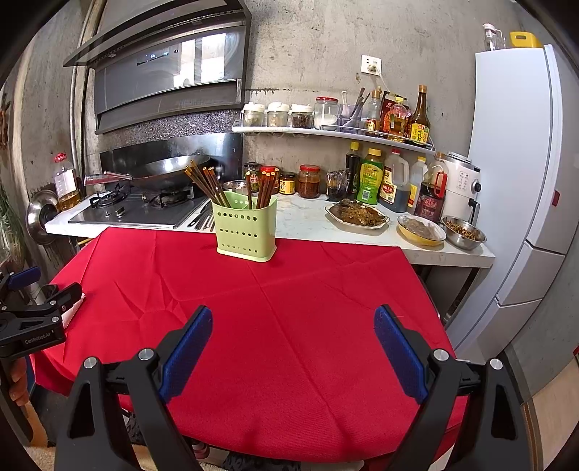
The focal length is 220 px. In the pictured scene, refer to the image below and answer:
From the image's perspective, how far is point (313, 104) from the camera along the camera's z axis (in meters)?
0.74

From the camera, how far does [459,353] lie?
775 millimetres

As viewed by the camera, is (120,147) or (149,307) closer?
(149,307)

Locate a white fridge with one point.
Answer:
(521,174)

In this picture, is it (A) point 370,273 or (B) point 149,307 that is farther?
(A) point 370,273

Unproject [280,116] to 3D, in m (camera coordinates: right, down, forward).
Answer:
(-0.043, -0.490, 0.730)

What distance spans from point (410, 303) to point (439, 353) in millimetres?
407

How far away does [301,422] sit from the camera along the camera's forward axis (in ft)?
0.74

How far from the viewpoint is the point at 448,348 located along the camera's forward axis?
309mm

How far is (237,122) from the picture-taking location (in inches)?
32.64

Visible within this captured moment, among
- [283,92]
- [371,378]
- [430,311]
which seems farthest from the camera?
[283,92]

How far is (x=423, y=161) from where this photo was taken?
779mm

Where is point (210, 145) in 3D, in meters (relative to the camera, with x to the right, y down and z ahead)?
(-0.370, -0.462, 0.884)

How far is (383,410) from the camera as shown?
0.23 m

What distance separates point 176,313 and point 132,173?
73.0 cm

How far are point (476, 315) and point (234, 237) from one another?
103.5 cm

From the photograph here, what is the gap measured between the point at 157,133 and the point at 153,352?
45.42 inches

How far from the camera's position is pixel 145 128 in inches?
32.48
